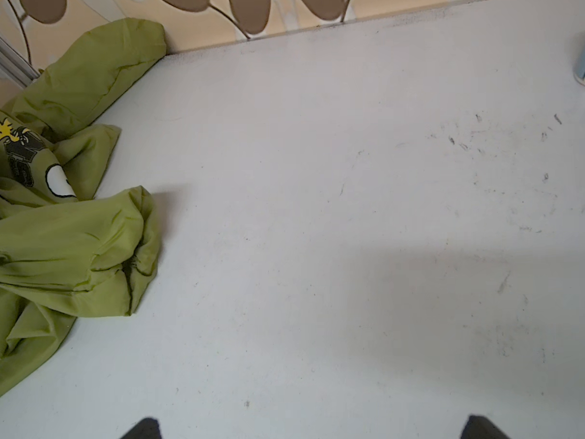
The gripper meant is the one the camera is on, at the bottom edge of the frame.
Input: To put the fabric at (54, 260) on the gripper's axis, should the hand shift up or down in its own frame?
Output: down
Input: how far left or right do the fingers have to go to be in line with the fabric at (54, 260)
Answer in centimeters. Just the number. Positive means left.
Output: 27.0
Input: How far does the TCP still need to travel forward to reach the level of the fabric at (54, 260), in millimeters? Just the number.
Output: 243
